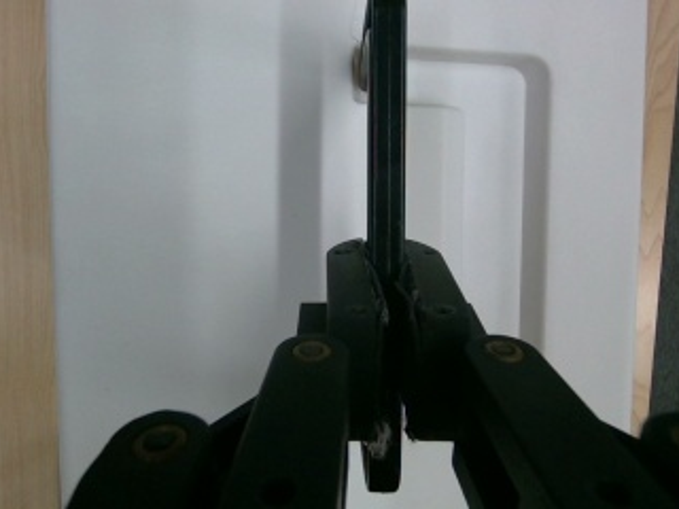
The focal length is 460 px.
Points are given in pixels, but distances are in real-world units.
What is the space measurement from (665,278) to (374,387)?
134.9 cm

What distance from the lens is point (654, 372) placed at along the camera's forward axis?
1.171 m

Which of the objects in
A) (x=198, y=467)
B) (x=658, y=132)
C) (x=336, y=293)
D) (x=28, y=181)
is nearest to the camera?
(x=198, y=467)

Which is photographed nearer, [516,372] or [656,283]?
[516,372]

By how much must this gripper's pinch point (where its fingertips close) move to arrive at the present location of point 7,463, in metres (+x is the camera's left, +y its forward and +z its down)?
(0.224, 0.185, 0.129)

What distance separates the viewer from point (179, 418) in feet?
0.199

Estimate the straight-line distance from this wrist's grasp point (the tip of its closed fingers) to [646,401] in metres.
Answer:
0.422

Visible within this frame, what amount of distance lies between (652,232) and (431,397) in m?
0.407

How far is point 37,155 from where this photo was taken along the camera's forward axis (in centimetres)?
28.3

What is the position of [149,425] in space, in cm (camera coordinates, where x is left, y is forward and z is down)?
(2.5, 6.0, 2.2)

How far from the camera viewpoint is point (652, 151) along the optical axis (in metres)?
0.385

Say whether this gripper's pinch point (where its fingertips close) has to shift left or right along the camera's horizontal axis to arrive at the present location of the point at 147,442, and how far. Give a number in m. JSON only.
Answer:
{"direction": "left", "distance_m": 0.034}

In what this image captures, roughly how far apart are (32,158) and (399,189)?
0.915ft

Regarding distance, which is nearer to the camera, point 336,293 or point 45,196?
point 336,293

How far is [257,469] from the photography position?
0.165 ft

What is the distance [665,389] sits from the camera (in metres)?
1.186

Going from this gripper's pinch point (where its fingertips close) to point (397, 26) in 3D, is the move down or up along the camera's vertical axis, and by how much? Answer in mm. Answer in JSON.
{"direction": "up", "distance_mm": 51}

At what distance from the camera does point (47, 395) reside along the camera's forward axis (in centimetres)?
29.9

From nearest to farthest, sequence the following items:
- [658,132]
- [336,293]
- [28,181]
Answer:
[336,293]
[28,181]
[658,132]

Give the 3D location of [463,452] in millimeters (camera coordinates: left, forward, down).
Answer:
(-20, 76, 33)

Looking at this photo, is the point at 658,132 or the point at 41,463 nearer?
the point at 41,463

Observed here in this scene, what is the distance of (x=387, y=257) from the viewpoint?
3.78 inches

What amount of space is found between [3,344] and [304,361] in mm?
305

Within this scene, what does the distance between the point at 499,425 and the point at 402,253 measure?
0.044 meters

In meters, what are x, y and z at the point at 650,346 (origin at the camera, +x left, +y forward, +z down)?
(-0.276, 0.404, 0.082)

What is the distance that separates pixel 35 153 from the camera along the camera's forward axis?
11.13 inches

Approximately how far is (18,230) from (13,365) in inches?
3.41
